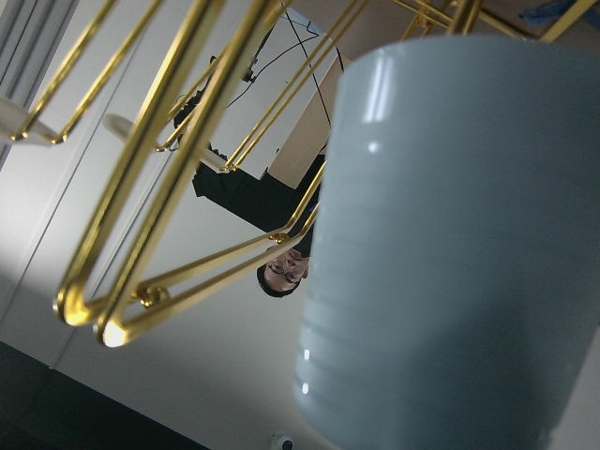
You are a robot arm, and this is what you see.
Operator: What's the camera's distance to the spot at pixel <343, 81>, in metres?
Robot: 0.123 m.
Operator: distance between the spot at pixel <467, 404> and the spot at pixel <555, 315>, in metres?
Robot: 0.027 m.
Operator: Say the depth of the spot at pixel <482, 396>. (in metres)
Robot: 0.096 m.
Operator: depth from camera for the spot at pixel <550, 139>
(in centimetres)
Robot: 8.6 cm.
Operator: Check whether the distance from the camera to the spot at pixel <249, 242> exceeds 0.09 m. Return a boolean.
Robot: True
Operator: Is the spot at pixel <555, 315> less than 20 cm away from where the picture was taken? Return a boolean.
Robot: True
